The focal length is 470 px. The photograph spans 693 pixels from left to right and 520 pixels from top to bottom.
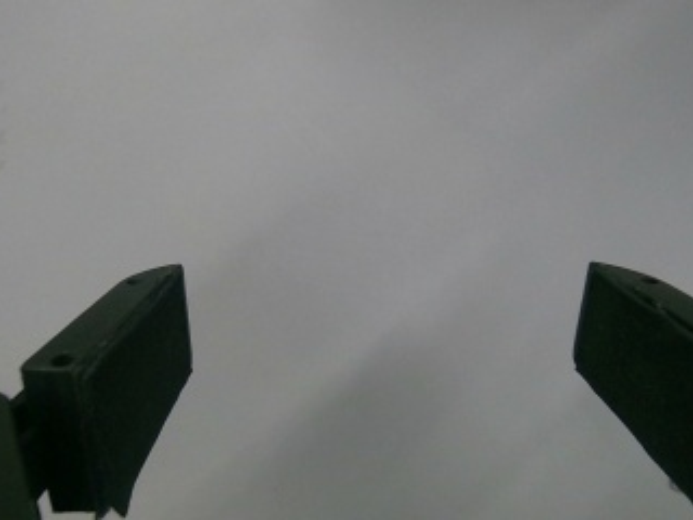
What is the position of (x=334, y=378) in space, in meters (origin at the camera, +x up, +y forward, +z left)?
(-0.037, 0.146, 0.004)

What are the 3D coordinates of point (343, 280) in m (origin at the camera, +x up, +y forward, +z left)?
(-0.007, 0.163, 0.001)

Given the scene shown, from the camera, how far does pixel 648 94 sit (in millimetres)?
180

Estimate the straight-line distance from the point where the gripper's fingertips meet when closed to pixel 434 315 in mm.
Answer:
44

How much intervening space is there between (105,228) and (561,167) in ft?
0.595

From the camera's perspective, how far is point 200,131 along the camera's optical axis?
8.40 inches

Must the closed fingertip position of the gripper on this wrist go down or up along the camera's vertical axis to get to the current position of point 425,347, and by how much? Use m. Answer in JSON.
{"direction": "down", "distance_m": 0.020}

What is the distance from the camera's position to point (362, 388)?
0.143 metres

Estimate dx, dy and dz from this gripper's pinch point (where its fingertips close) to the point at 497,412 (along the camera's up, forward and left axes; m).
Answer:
(-0.036, 0.020, -0.036)

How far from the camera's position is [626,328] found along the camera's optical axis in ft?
0.273

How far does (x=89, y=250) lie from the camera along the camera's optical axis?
190mm

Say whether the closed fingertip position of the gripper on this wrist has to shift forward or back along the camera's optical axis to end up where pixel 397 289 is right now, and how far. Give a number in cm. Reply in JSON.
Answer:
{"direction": "forward", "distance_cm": 4.4}

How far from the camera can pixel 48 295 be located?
182mm

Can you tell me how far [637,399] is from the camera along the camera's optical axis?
0.082m

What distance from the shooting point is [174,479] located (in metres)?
0.139

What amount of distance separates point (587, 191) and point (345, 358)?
101 mm

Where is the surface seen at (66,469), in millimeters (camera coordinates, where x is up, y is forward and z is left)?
(-29, 63, 39)

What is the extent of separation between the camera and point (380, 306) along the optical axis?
0.156 meters

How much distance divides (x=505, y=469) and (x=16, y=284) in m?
0.193

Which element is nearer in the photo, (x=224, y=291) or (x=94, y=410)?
(x=94, y=410)

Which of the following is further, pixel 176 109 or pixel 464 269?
pixel 176 109

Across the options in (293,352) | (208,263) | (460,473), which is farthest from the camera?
(208,263)

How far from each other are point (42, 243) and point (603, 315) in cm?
20.9

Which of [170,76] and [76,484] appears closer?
[76,484]

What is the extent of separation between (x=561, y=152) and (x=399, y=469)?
0.407 ft

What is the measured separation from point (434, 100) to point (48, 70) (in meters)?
0.220

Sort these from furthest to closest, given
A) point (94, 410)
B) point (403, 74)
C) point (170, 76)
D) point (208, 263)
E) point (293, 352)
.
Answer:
point (170, 76) > point (403, 74) > point (208, 263) > point (293, 352) > point (94, 410)
